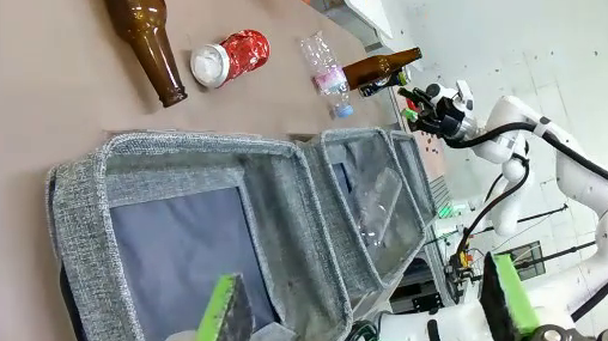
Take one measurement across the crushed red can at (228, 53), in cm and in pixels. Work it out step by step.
Physical span ≈ 4.3 cm
Edge pixels: (223, 42), (238, 75)
Span in pixels = sqrt((238 - 223)^2 + (75 - 42)^2) = 36 px
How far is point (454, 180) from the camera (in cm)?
363.9
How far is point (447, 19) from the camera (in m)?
3.58
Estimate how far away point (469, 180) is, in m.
3.60
